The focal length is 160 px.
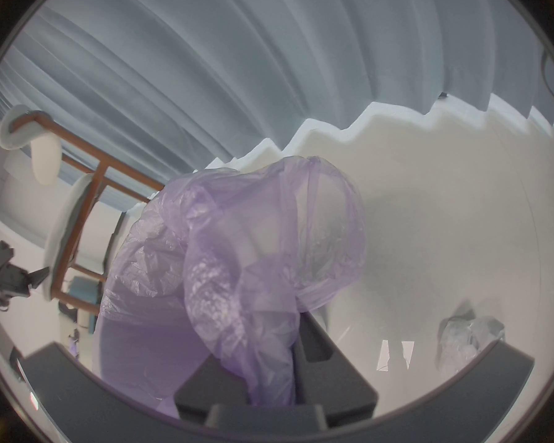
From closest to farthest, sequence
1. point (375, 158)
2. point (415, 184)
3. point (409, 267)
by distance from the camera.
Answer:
point (409, 267) < point (415, 184) < point (375, 158)

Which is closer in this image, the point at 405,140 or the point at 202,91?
the point at 405,140

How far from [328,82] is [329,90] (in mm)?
18

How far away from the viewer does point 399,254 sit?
22.7 cm

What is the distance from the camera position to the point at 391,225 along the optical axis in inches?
9.88

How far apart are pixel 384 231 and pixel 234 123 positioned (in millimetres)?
505

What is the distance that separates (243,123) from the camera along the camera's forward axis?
18.22 inches

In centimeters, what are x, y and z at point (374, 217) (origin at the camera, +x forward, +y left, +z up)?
(27.3, -18.4, 0.7)

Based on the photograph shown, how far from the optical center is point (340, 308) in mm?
246

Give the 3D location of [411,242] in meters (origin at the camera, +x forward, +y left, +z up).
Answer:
(0.221, -0.230, -0.037)

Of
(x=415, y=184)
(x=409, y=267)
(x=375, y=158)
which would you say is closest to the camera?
(x=409, y=267)

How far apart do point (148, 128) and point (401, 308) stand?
875mm

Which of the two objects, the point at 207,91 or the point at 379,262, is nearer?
the point at 379,262

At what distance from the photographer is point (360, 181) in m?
0.312

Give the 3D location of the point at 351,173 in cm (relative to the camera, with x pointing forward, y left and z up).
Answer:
(32.8, -16.6, 10.6)

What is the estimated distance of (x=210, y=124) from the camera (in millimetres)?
428

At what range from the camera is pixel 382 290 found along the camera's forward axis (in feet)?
0.729

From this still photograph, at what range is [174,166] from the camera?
0.674 m

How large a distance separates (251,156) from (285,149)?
15.4 centimetres

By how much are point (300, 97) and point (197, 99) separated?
0.291 metres

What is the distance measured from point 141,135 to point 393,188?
0.902 m

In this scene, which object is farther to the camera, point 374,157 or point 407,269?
point 374,157

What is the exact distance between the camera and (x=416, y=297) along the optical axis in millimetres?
186
